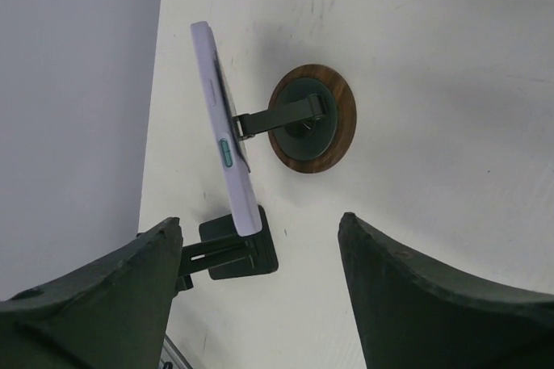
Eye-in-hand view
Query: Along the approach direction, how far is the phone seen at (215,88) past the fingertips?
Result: 9.7 cm.
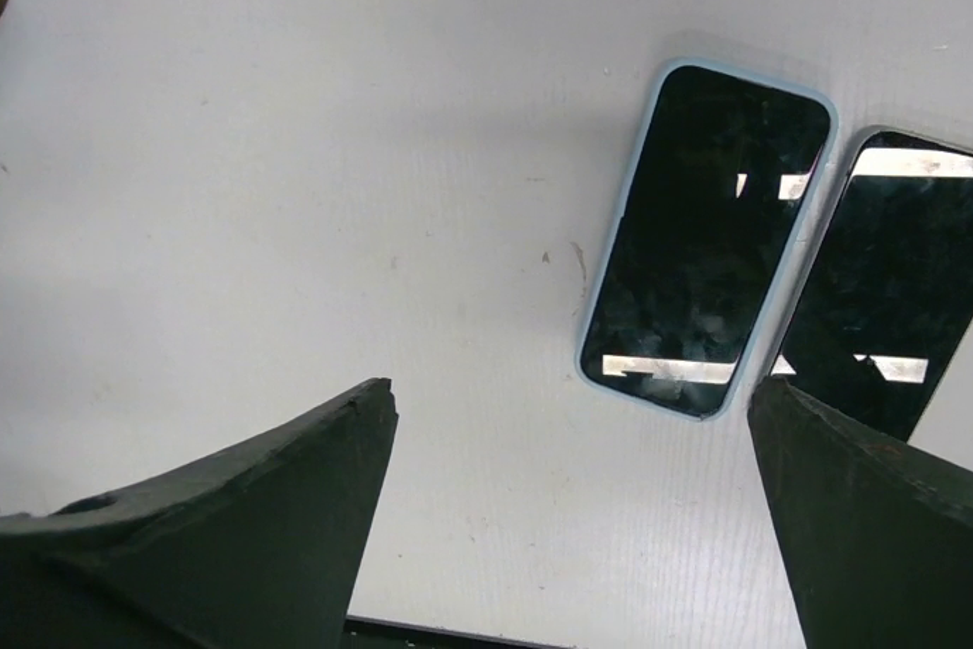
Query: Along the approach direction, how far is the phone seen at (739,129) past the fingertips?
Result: 13.1 cm.
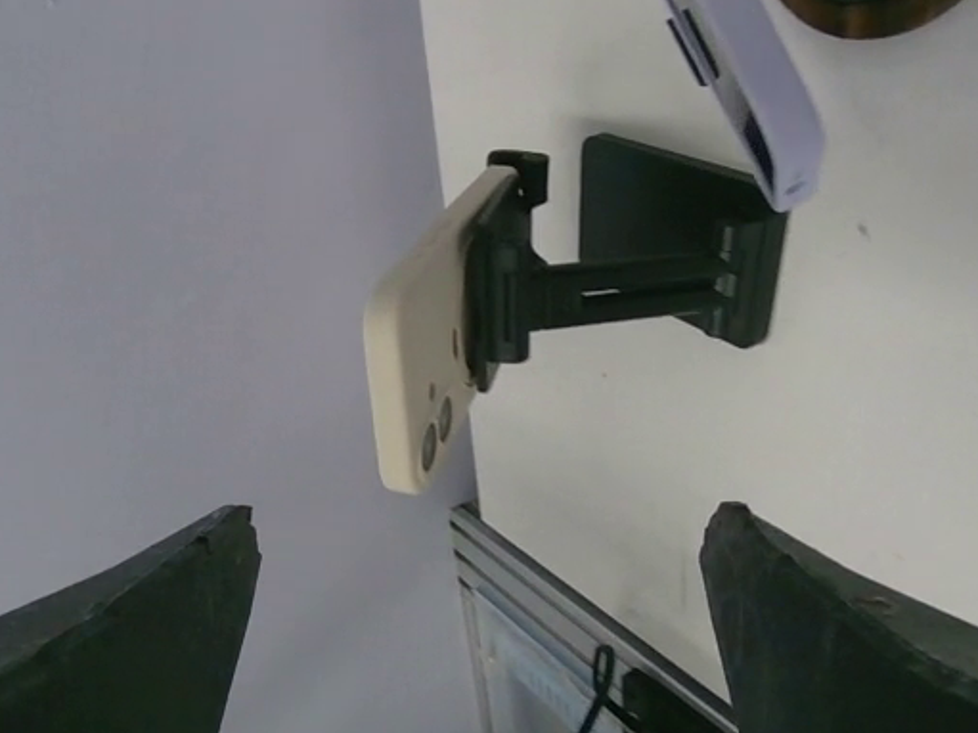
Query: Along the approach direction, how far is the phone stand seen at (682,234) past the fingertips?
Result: 19.6 cm.
